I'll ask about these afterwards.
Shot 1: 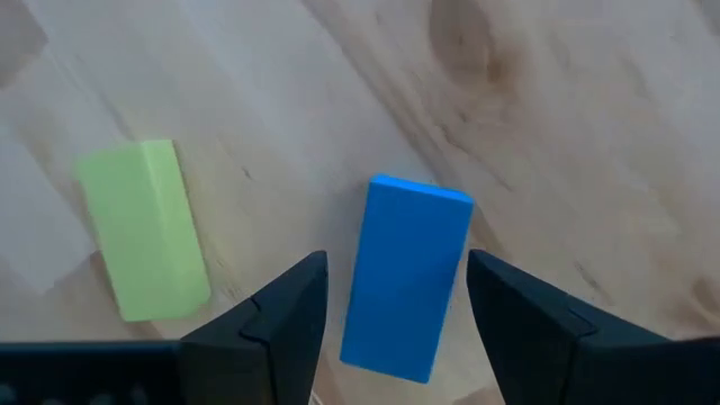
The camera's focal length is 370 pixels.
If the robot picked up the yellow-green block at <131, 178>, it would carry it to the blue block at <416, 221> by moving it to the right in the frame.
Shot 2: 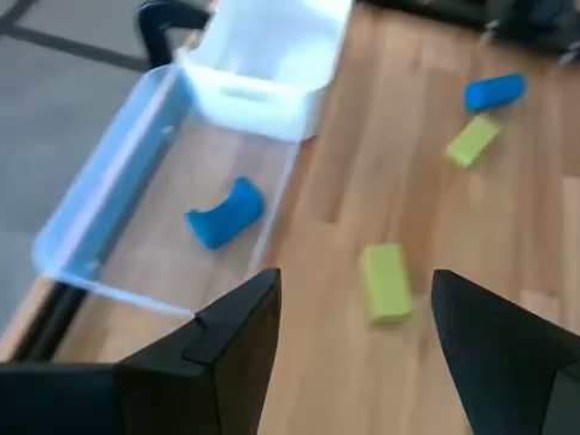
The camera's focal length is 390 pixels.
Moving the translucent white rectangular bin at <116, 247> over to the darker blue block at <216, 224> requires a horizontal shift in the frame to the right.
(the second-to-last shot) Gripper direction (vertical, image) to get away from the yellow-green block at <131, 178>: down.
